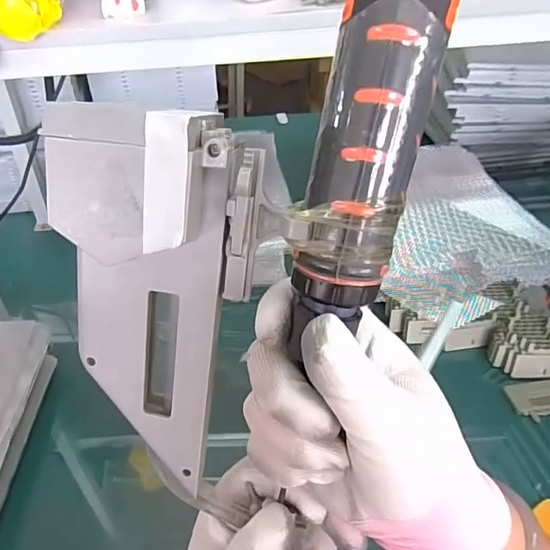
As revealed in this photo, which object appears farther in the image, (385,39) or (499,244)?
(499,244)

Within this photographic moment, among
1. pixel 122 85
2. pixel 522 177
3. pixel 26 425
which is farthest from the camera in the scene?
pixel 522 177

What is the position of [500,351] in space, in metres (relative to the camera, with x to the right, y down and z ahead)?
(0.315, 0.113, 0.749)

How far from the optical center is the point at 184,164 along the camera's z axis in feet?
0.523

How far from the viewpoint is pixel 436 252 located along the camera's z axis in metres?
0.806

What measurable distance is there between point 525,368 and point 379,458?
0.630m

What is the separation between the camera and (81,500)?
59.8 centimetres

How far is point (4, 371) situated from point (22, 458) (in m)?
0.120

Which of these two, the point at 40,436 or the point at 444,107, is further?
the point at 444,107

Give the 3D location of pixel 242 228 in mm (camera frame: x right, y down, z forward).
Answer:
(-14, -18, 184)

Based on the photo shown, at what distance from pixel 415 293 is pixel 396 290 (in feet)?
0.086

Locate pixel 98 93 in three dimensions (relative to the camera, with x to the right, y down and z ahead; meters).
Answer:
(-0.354, -0.361, 0.911)

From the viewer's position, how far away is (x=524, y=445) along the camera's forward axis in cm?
88.8

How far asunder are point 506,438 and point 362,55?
3.030ft

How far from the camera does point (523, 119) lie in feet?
3.583

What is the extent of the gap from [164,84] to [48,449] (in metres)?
0.722

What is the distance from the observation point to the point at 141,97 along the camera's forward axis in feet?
3.110

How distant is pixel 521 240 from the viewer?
0.839m

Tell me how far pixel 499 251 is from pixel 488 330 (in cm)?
13.0

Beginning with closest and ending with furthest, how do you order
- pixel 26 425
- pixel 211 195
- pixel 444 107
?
pixel 211 195 < pixel 26 425 < pixel 444 107

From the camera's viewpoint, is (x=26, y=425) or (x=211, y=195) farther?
(x=26, y=425)

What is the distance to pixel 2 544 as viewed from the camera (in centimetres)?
53.0

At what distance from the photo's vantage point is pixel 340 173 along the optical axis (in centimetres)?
18.0
